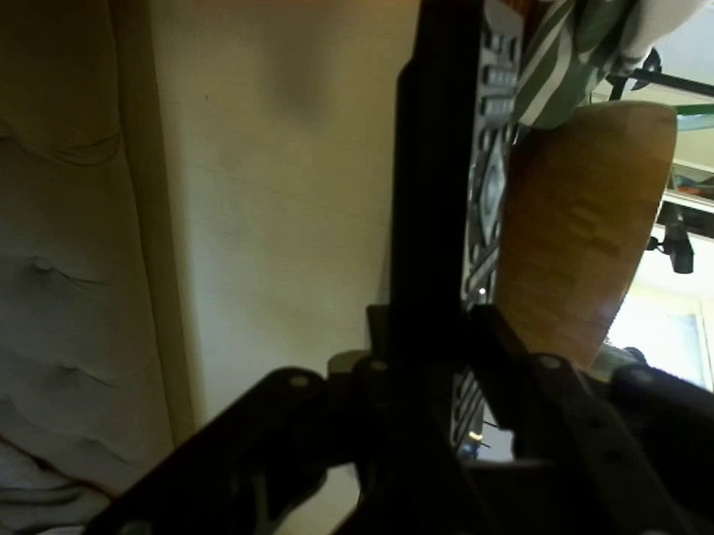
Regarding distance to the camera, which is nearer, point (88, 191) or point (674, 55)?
point (88, 191)

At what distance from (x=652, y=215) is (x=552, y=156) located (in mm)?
90

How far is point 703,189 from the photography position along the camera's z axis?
2992 mm

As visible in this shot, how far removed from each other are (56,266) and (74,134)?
0.540 feet

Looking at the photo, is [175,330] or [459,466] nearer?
[459,466]

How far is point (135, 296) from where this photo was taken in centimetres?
65.2

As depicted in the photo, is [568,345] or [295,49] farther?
[295,49]

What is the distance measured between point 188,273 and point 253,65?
32.9cm

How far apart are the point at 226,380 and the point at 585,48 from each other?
69.3 cm

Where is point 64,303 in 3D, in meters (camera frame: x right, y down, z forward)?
(-0.341, 0.042, 0.624)

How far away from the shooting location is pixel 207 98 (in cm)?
60.1

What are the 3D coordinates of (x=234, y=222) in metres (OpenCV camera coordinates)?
(-0.155, -0.057, 0.686)

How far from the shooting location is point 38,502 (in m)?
0.789

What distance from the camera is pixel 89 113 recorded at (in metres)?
0.507

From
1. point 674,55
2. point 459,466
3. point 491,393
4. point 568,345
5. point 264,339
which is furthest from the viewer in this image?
point 674,55

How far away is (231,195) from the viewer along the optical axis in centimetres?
66.5

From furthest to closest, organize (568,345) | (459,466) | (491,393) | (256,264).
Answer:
(256,264) → (568,345) → (491,393) → (459,466)

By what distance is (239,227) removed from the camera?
687 mm

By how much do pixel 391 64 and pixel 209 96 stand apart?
0.214 metres

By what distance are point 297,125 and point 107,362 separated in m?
0.385

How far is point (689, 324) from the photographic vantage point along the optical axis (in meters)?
2.694

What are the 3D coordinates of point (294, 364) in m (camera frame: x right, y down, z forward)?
(-0.091, 0.141, 0.787)

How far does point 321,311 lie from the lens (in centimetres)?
71.3
